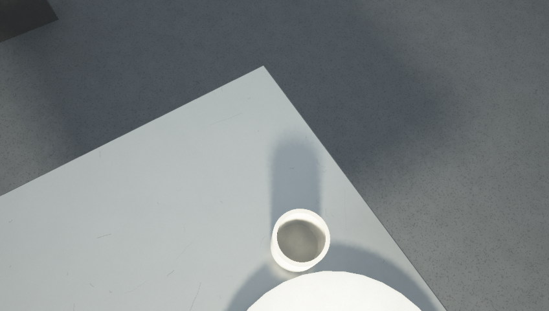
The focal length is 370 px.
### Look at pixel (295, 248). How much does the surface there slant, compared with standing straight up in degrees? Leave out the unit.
90

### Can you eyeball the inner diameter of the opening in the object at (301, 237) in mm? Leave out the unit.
53

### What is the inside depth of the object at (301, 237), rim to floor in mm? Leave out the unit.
52

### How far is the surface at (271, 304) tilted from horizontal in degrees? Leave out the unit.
14

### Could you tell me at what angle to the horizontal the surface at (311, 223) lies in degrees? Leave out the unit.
90

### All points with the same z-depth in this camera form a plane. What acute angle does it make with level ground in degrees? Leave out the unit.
23

